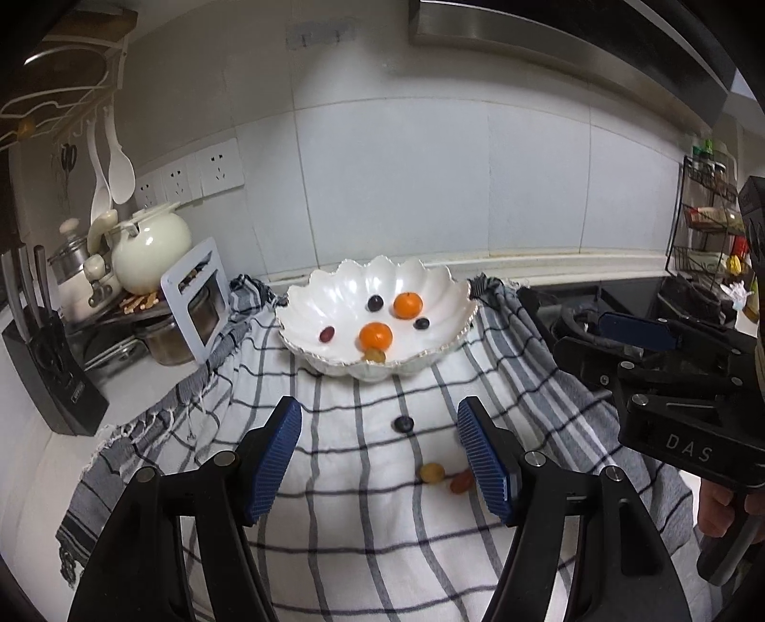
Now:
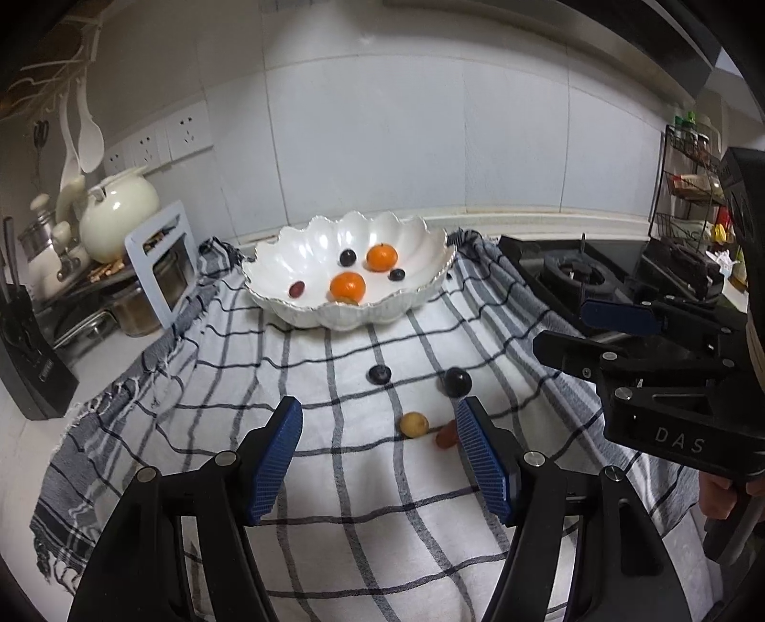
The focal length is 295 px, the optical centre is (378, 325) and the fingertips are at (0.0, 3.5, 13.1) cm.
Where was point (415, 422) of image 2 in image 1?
[433, 471]
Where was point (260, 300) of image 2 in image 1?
[292, 348]
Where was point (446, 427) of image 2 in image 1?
[460, 474]
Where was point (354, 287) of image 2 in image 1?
[381, 338]
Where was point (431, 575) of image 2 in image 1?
[437, 599]
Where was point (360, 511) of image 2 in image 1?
[381, 544]
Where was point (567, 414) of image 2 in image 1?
[569, 465]
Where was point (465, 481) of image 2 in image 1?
[473, 521]
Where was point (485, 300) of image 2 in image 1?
[503, 353]
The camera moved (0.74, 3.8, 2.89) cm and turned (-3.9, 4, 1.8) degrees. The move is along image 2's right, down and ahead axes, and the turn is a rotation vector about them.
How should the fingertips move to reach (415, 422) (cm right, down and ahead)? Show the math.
Match in image 1: (433, 471)
Lens distortion: too large to triangulate
Depth ≈ 22.7 cm
Right of the camera ≈ 2.9 cm
Down from the camera ≈ 7.9 cm
From the fingertips = (right, down, depth) - fingertips = (2.9, 7.9, 22.7) - (0.0, 3.5, 13.1) = (2.9, 4.4, 9.6) cm
Would closing now pinch that exact spot? no
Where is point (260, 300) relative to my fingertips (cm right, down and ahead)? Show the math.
Match in image 1: (292, 348)
Lens distortion: too large to triangulate
Depth ≈ 30.9 cm
Right of the camera ≈ -13.2 cm
Down from the camera ≈ -2.8 cm
From the fingertips = (right, down, depth) - fingertips = (-13.2, -2.8, 30.9) - (0.0, 3.5, 13.1) = (-13.2, -6.3, 17.8) cm
Would closing now pinch that exact spot? no
